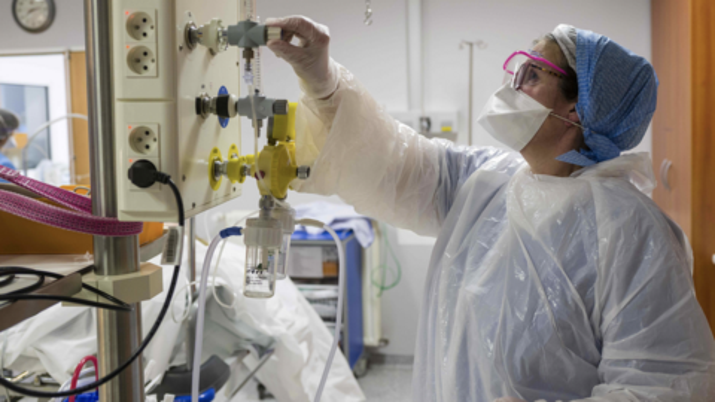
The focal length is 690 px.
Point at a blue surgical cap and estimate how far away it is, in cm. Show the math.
Position in the image: (609, 96)
Edge pixels: (604, 36), (615, 157)
Span in pixels = sqrt((615 - 604)^2 + (157 - 36)^2) = 121 px
Actual span: about 24.1 cm
Depth = focal length * actual span / span in pixels = 690 * 24.1 / 121 = 137.4 cm
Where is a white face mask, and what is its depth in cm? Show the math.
Position in the image: (513, 116)
Edge pixels: (481, 110), (542, 122)
Span in pixels = sqrt((542 - 481)^2 + (122 - 110)^2) = 62 px
Actual span: about 13.0 cm
Depth = focal length * actual span / span in pixels = 690 * 13.0 / 62 = 144.7 cm
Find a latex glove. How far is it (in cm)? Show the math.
Position in the image: (307, 54)
Edge pixels: (285, 18), (331, 94)
Span in pixels = sqrt((331 - 285)^2 + (94 - 18)^2) = 89 px
Actual span: about 15.6 cm
Depth = focal length * actual span / span in pixels = 690 * 15.6 / 89 = 120.9 cm
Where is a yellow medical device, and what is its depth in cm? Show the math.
Position in the image: (268, 160)
Edge pixels: (212, 186), (294, 145)
Span in pixels = sqrt((294 - 212)^2 + (186 - 145)^2) = 92 px
Actual span: about 15.3 cm
Depth = focal length * actual span / span in pixels = 690 * 15.3 / 92 = 114.8 cm
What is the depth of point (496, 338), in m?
1.270
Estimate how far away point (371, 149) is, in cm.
140.3
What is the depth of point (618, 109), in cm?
137.2
